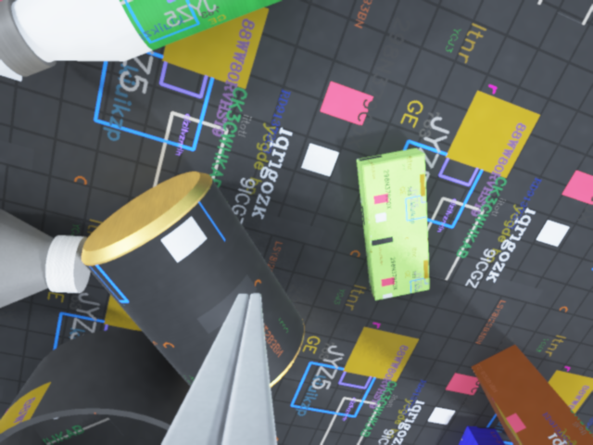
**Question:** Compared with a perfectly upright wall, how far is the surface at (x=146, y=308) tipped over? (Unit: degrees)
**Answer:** 69 deg

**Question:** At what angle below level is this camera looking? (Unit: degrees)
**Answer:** 65 deg

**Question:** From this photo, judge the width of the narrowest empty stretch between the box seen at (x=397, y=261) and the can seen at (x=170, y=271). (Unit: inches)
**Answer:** 2.0 inches

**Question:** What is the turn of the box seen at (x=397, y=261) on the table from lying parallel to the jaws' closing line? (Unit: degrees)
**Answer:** 81 deg

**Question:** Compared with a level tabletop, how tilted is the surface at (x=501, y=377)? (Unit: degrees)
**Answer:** 90 deg

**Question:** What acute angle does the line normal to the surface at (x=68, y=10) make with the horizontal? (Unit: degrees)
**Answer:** 70 deg

